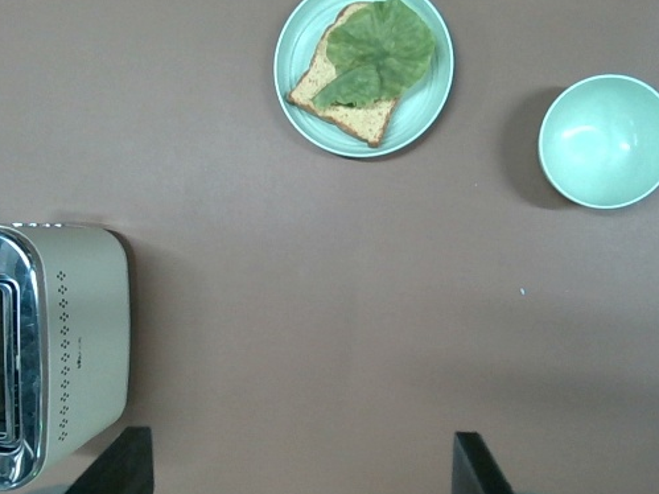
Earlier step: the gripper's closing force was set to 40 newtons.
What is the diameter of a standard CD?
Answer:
A standard CD is 12 centimetres in diameter.
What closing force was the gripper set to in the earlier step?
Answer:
The gripper's closing force was set to 40 newtons.
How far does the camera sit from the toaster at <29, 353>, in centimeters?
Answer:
46.8
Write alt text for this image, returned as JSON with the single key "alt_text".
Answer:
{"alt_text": "Overhead view of a pale toaster, a turquoise plate with bread and a green leaf, and an empty turquoise bowl on a brownish-grey surface"}
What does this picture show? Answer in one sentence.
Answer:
It shows a tabletop from above with a toaster, an empty bowl, and a plate holding a slice of bread topped with a green leaf.
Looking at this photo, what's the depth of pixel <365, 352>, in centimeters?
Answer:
60.8
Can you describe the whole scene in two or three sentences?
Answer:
A plain brownish-grey surface is seen from above, with a pale toaster with a shiny metal top at the left edge. Near the top is a light turquoise plate with a slice of bread and a leafy green on it, and a matching empty bowl sits to the right. Two dark gripper fingers poke in at the bottom edge.
